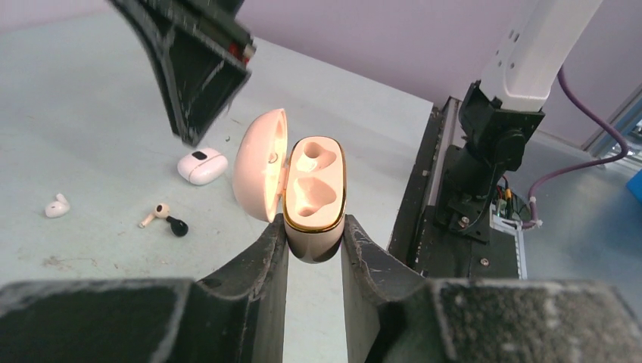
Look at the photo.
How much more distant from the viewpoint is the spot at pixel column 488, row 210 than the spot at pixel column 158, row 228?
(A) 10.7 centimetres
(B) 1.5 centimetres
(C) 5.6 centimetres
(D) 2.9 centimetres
A

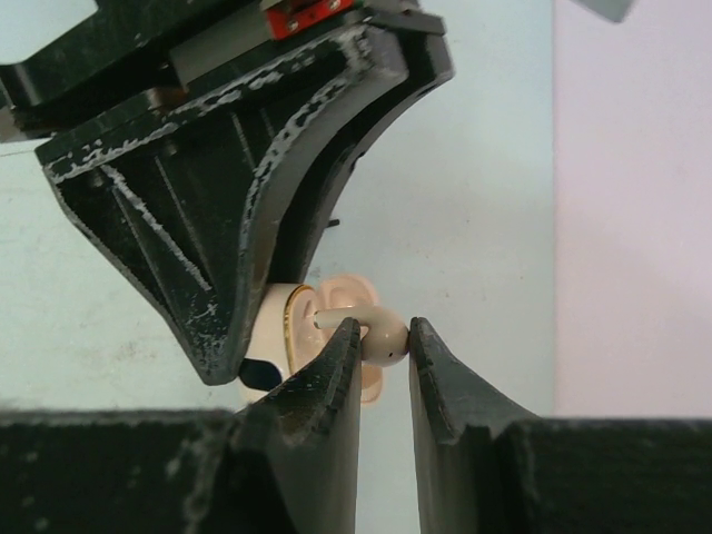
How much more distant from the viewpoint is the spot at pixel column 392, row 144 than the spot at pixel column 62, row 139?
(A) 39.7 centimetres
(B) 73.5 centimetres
A

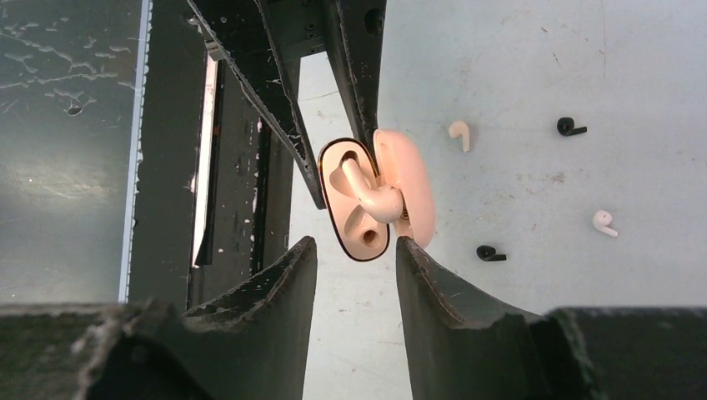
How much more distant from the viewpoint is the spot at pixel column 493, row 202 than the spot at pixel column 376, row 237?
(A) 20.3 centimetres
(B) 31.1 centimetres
A

